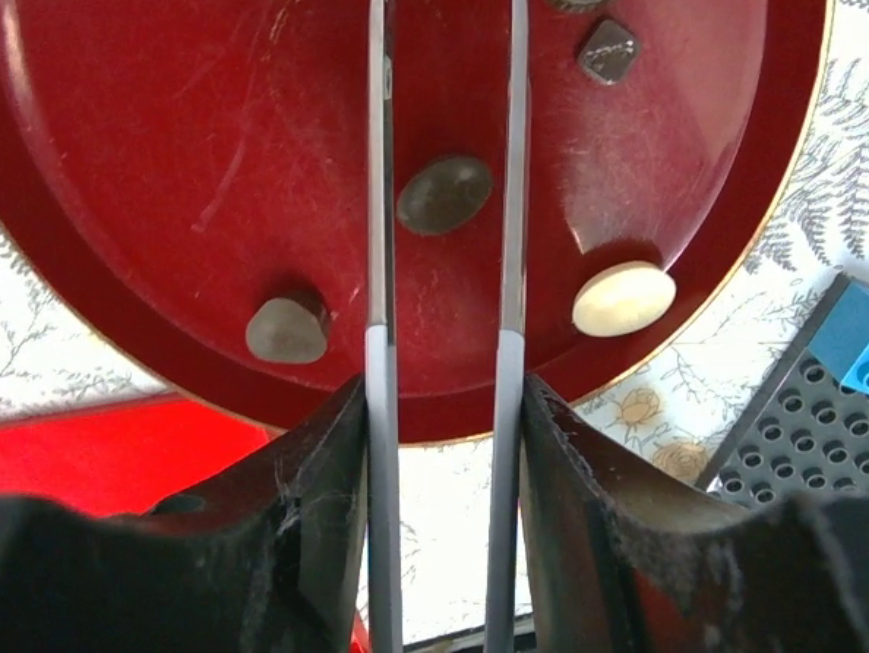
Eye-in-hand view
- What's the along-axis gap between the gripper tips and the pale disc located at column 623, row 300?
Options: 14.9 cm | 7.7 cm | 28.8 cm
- 7.7 cm
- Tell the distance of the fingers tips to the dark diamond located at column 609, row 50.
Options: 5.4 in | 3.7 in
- 5.4 in
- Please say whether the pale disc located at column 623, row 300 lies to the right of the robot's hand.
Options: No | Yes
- Yes
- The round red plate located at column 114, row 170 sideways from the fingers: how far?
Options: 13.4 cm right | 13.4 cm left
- 13.4 cm left
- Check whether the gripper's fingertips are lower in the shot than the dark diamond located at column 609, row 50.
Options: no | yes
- yes
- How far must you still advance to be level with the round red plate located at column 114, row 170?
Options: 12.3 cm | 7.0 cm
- 12.3 cm
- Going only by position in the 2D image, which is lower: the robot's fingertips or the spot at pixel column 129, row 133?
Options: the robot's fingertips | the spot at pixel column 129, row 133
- the robot's fingertips
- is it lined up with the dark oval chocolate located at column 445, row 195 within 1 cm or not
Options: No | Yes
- No
